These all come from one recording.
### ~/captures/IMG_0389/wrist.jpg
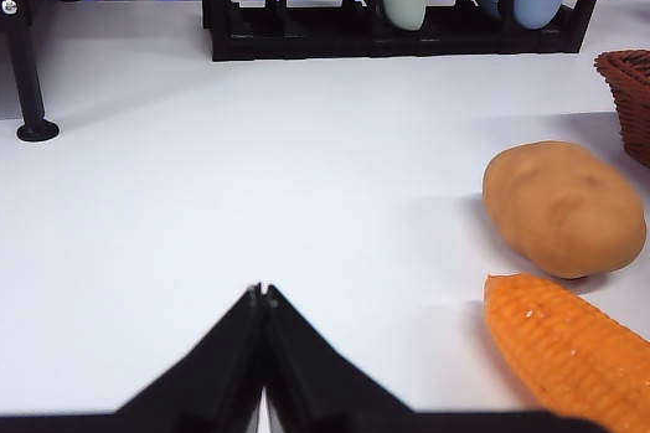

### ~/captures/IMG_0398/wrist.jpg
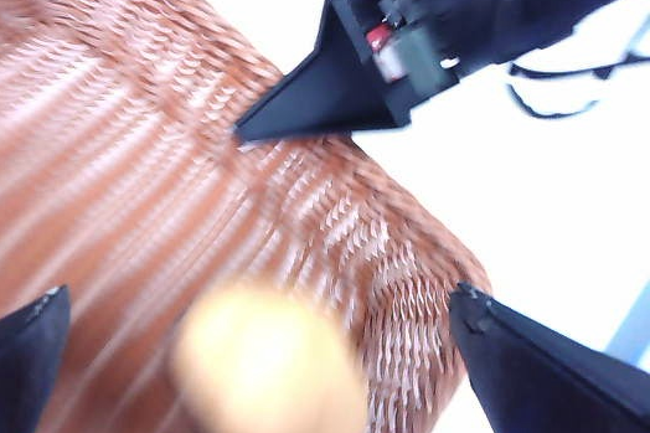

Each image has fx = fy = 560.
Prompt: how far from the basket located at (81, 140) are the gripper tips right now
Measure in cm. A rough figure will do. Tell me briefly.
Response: About 21 centimeters.

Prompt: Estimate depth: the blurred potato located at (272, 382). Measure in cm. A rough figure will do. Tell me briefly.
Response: Roughly 11 centimeters from the viewpoint.

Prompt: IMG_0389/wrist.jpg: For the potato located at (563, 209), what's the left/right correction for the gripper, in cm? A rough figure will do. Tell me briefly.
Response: Looks like 14 centimeters to the right.

